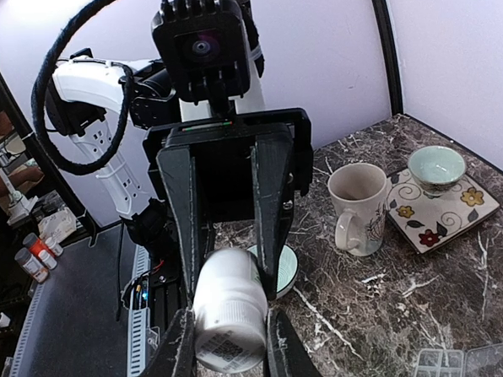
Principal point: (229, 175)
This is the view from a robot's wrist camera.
Q1. from the fingertips to the mug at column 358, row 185, what's the x, y, z offset in centimeters? axes are x right, y down, z forward.
A1. (20.8, -3.6, 34.3)

Q2. Find x, y, z, in centimeters, such that the bottle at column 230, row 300 is at the fingertip point plus (x, y, z) along the camera axes x right, y down, z forward.
A2. (0.0, -1.1, -0.4)

